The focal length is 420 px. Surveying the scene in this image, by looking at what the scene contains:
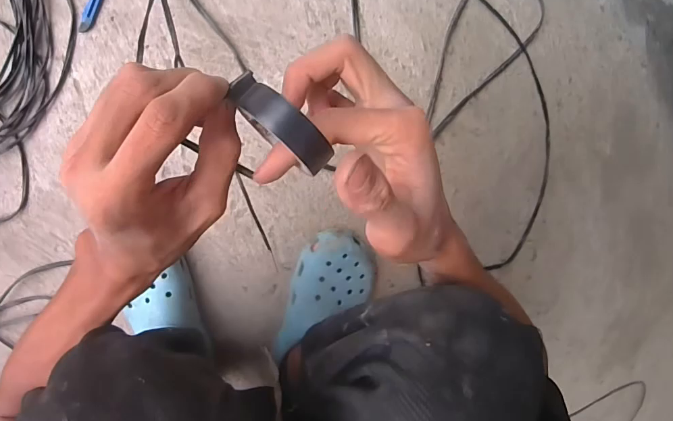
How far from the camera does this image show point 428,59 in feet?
1.900

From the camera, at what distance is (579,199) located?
0.706m

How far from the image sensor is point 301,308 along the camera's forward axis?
0.576 meters

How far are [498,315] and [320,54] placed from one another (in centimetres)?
17.1

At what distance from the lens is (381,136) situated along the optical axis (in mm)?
210

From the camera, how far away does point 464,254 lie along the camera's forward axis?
262 millimetres

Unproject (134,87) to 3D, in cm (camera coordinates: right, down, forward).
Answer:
(-8.6, -5.3, 15.9)

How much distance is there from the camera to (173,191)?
19.4 centimetres

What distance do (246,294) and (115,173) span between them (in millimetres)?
477

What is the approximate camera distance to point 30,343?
0.245 meters

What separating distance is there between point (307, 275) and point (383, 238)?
395mm

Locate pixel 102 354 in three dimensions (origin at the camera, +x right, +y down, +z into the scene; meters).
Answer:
(-0.111, 0.075, 0.173)

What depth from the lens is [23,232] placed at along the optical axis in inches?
19.68

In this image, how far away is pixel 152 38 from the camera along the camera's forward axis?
0.482 m

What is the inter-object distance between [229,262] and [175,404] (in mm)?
440

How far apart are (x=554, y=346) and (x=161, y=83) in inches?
34.48

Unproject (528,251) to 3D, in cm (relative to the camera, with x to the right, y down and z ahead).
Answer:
(35.7, 8.1, 71.0)
